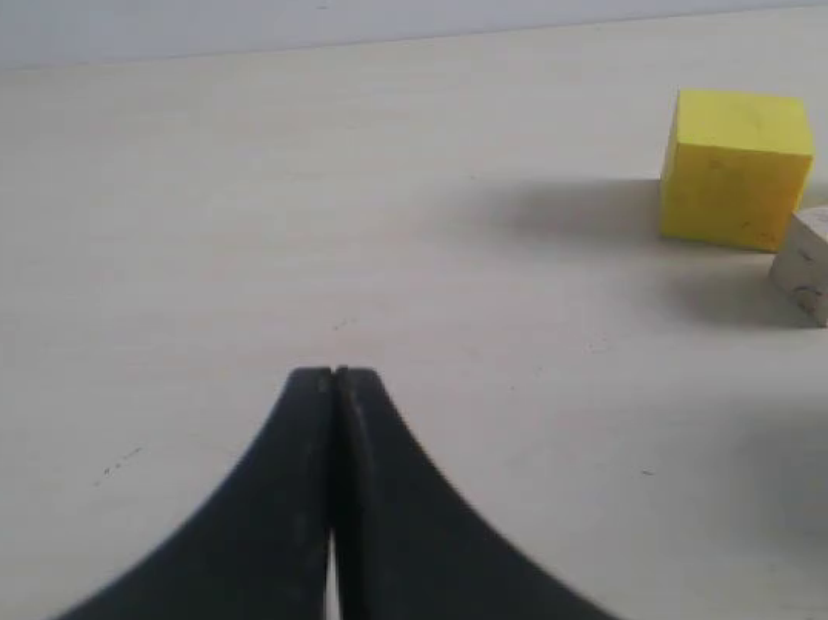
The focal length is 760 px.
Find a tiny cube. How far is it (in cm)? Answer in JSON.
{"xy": [741, 148], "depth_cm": 36.8}
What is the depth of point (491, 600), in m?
0.062
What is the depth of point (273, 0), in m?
0.640
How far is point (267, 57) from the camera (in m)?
0.653
